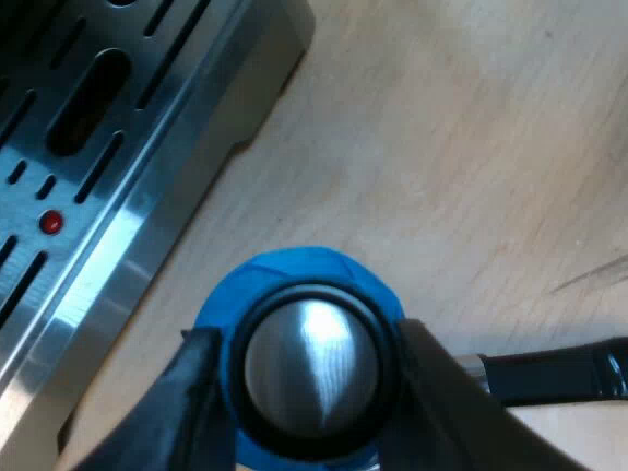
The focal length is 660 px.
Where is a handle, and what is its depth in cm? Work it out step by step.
Position in the image: (552, 372)
Edge pixels: (553, 351), (557, 403)
Size in pixels = sqrt((557 - 553)**2 + (403 - 351)**2) = 52 px
Actual size ~ 2.0 cm
Distance from the camera = focal length * actual size / size in pixels = 660 * 2.0 / 52 = 25.4 cm
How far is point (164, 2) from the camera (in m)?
0.306
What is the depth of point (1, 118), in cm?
29.7
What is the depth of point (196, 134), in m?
0.291
